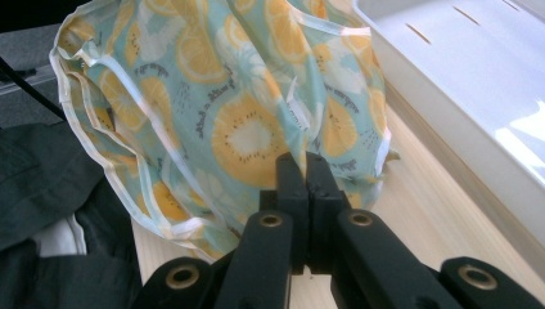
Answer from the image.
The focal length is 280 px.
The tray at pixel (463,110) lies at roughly 18.9 cm from the camera.
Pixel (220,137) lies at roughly 11.8 cm from the camera.
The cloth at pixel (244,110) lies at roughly 11.4 cm from the camera.
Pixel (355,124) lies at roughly 14.5 cm from the camera.
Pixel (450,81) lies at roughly 24.7 cm from the camera.
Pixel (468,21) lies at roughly 28.6 cm from the camera.
